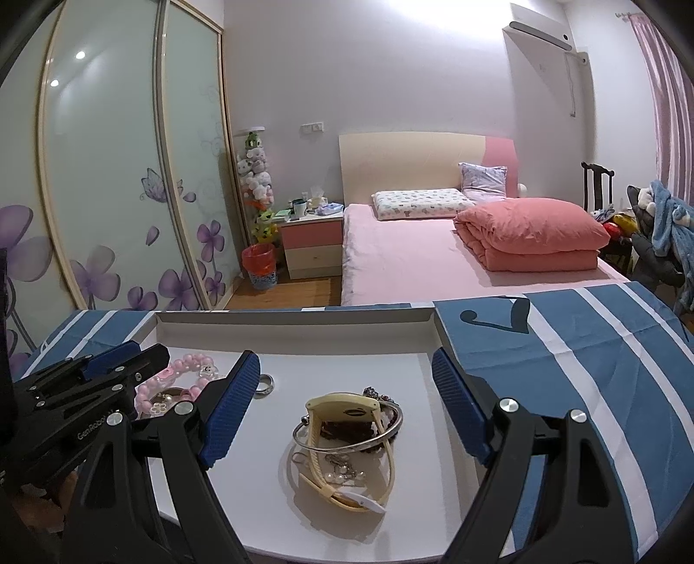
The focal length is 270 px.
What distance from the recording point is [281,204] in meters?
2.093

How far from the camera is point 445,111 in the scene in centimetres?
170.5

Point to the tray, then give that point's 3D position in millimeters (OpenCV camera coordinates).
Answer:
(304, 321), at (-41, 39, 259)

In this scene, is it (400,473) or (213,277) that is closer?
(400,473)

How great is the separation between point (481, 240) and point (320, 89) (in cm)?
162.8

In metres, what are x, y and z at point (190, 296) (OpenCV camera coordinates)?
(-0.930, 0.088, 1.400)

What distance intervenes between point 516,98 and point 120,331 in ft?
9.139

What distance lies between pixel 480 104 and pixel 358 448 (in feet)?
7.967

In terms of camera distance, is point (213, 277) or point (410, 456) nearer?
point (410, 456)

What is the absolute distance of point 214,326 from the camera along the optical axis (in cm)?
27.0

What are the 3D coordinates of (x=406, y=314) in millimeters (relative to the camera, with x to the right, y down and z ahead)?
(57, 31, 249)

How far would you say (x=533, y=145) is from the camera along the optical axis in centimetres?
173.7

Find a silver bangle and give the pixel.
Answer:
[347, 443]

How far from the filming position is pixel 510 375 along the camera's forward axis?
19.5cm

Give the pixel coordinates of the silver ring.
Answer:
(265,384)

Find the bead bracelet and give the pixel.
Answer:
[191, 369]

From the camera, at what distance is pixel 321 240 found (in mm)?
1871

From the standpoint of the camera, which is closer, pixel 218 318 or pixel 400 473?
pixel 400 473

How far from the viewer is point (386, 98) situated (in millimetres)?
1692

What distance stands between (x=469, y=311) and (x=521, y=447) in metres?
0.254

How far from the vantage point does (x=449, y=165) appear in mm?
1839
